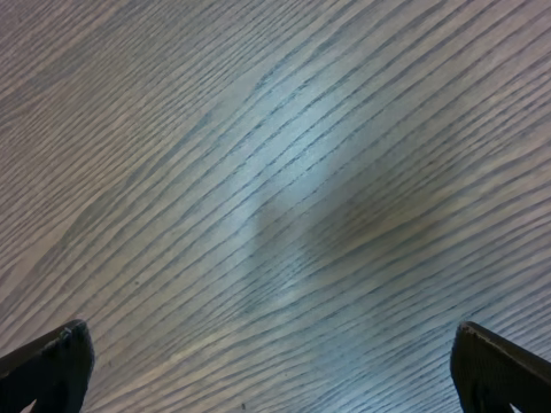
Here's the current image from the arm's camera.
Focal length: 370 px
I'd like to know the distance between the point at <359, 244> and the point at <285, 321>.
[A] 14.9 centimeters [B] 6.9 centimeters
B
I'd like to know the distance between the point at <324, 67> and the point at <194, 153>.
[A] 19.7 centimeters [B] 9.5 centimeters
B
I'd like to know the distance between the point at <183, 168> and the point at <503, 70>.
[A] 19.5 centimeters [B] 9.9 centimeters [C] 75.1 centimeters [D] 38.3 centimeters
A
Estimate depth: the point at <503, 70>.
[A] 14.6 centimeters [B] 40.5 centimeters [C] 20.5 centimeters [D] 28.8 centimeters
C
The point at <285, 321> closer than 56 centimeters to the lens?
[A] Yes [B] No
A
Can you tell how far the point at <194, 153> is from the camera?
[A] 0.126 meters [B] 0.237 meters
B
